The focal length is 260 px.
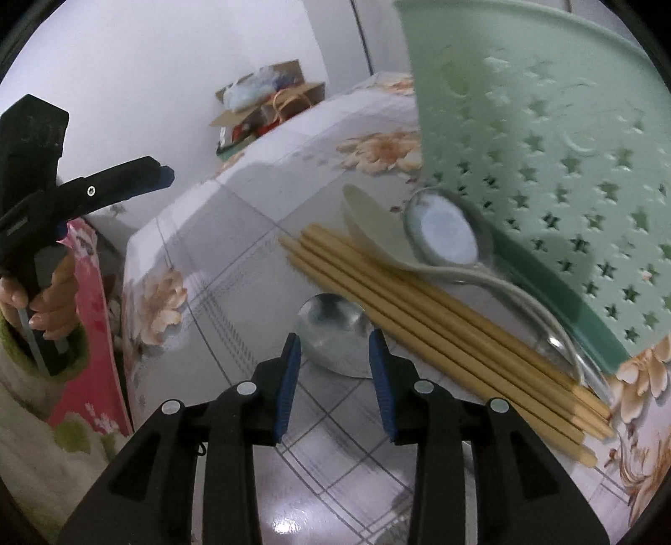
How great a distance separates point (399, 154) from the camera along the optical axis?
0.222 m

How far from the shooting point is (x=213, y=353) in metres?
0.154

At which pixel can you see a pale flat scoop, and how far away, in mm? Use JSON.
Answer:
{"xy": [369, 227], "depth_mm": 136}

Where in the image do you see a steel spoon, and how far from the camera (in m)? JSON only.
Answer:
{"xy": [336, 331], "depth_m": 0.130}

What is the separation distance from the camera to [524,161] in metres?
0.081

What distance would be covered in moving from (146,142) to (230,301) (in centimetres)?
144.6

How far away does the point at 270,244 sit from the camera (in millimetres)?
195

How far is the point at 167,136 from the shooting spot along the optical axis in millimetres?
1054

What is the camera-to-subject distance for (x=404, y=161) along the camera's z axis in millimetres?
215

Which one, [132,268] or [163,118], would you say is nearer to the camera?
[132,268]

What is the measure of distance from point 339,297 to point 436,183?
0.095 meters

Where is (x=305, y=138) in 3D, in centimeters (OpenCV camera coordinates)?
(-3.4, -17.4, 29.3)

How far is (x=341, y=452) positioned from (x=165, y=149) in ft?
5.146

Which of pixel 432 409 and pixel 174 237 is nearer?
pixel 432 409

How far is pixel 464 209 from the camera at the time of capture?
0.421 feet

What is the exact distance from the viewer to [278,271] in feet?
0.583

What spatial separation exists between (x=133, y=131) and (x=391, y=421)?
1.583m

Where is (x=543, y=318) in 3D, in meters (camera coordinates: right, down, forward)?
(0.114, 0.023, 0.104)

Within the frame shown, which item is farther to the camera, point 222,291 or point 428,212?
point 222,291
